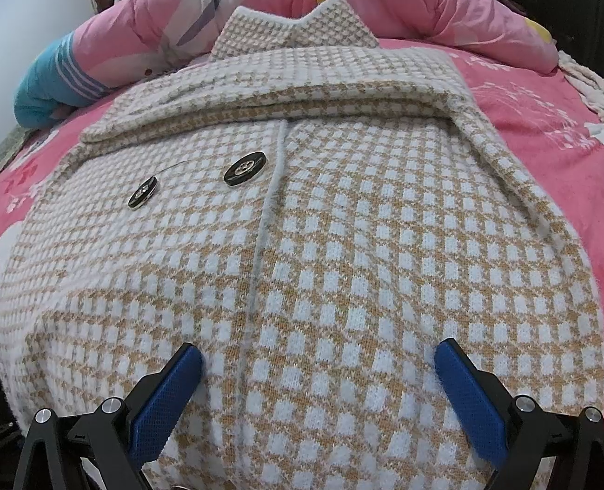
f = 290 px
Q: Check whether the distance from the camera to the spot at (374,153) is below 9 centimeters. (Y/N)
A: N
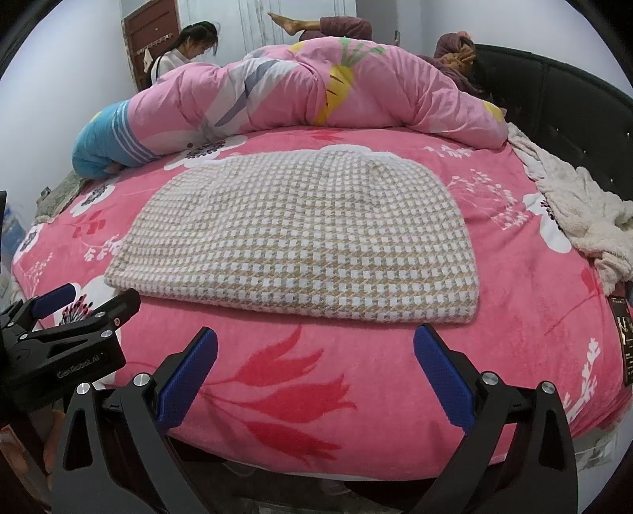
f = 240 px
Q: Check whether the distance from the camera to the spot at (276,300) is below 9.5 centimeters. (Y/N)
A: N
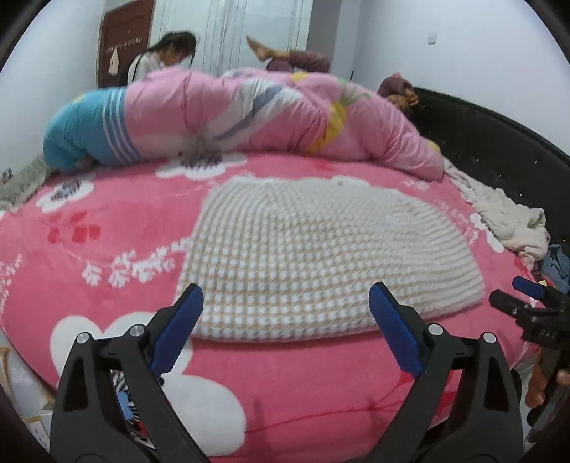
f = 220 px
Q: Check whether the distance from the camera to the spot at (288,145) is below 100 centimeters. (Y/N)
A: Y
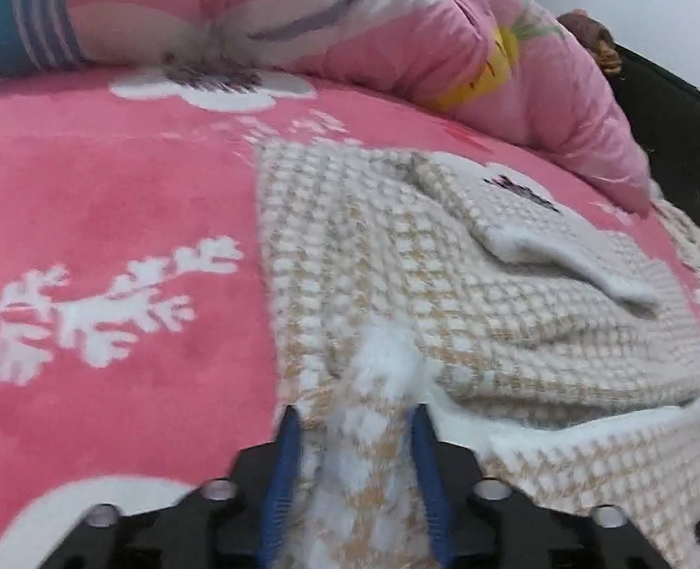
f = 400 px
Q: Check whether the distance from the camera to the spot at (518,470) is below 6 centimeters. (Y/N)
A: N
